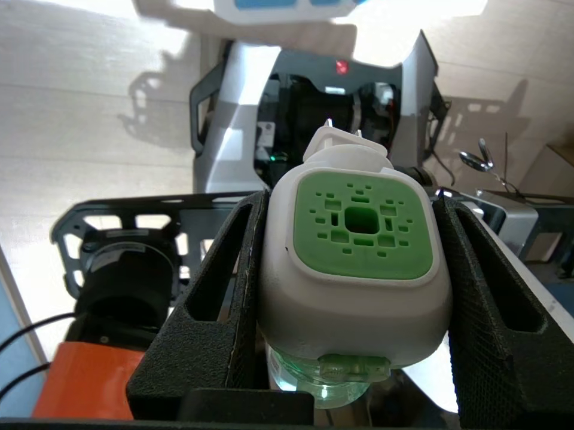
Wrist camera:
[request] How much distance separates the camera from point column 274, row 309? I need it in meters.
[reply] 0.097 m.
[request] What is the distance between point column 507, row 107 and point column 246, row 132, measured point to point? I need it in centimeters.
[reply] 81.3 cm.
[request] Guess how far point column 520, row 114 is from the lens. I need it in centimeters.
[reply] 113.5 cm.
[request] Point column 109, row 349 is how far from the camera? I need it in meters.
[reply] 0.336 m.
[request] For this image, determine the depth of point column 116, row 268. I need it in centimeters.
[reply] 39.3 cm.
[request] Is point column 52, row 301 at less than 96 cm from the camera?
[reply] No.
